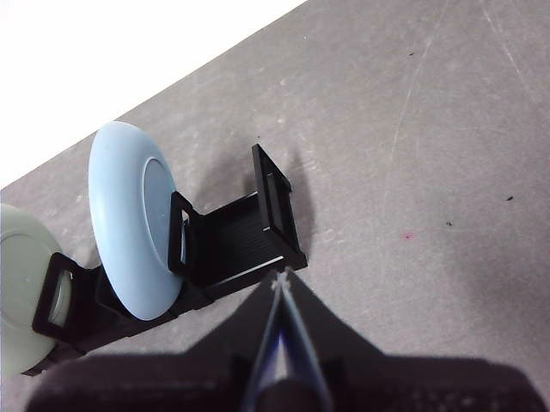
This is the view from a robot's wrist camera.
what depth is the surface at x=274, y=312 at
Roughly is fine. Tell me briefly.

Around 10 centimetres.

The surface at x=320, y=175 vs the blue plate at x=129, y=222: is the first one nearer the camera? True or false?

false

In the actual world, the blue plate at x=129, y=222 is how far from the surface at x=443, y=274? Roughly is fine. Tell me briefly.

Close to 26 centimetres.

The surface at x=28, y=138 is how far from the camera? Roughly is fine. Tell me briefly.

83 centimetres or so.

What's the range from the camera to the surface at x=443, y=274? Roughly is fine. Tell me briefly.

Approximately 32 centimetres.

